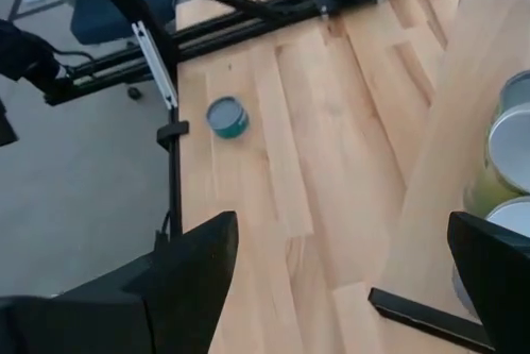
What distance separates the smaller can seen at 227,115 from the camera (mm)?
562 millimeters
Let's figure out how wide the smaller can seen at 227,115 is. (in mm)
72 millimeters
